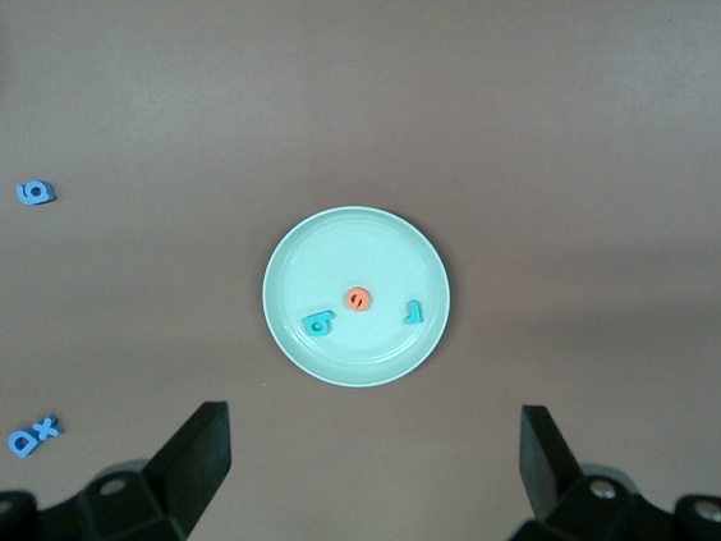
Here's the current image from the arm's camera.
Question: Operator question: is the blue plate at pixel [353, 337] on the right of the gripper? Return a boolean.
Answer: false

Question: The blue plate: how far in front of the fingers, along the direction the hand points? A rough figure will do.
Answer: 15 in

